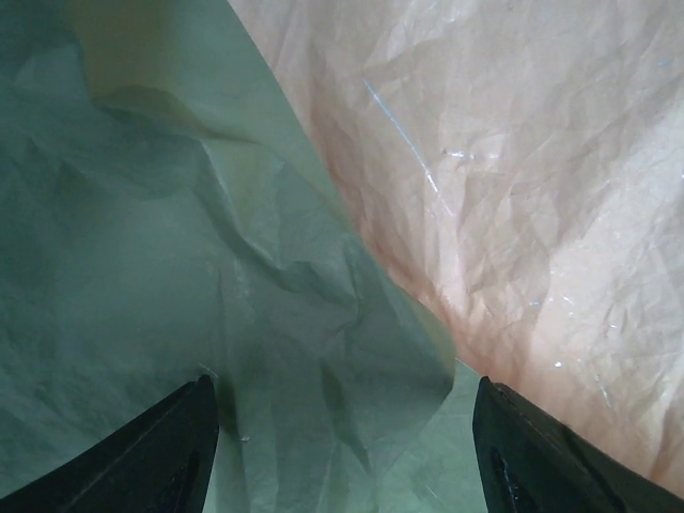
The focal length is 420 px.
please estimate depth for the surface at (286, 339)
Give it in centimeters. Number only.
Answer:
10.7
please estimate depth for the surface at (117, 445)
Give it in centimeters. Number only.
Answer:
6.3
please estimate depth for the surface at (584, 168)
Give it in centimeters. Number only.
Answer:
11.4
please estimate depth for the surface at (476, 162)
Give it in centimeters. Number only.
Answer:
11.9
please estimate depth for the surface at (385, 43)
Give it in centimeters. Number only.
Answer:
10.8
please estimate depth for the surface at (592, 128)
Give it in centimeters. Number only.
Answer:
11.2
